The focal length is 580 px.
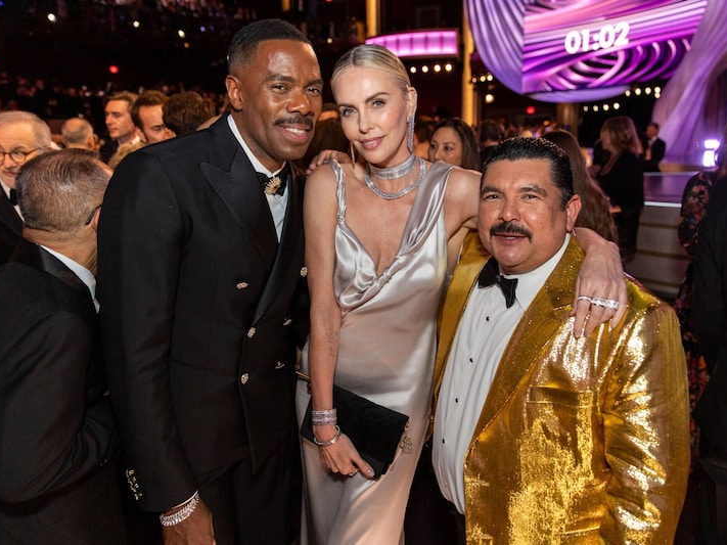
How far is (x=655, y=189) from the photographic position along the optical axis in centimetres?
743

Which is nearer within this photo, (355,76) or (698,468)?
(355,76)

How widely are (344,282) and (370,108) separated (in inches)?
21.3

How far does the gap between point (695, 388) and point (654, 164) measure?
21.3ft

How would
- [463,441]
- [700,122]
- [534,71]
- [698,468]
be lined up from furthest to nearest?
[534,71]
[700,122]
[698,468]
[463,441]

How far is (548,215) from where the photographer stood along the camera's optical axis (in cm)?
147

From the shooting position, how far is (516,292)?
1576 mm

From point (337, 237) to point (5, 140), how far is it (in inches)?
97.5

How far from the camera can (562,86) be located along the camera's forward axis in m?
10.9

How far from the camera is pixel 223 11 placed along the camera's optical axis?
17846mm

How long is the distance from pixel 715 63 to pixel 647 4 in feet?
5.19

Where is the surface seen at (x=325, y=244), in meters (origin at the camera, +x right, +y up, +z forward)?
(-0.12, 0.09, 1.79)

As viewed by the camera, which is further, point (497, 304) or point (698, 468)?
point (698, 468)

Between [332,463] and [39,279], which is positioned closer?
[39,279]

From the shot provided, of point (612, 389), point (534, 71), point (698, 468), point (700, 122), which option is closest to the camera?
point (612, 389)

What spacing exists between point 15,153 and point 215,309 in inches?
93.7

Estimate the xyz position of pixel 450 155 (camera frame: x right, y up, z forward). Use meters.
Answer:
(0.62, 0.83, 4.11)

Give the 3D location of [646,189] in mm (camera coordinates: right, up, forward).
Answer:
(3754, 1098, 7530)

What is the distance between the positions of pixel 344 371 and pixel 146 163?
0.89m

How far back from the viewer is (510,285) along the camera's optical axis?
5.17 ft

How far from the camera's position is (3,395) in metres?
1.38

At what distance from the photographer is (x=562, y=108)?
637 inches

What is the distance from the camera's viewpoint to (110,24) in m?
14.4
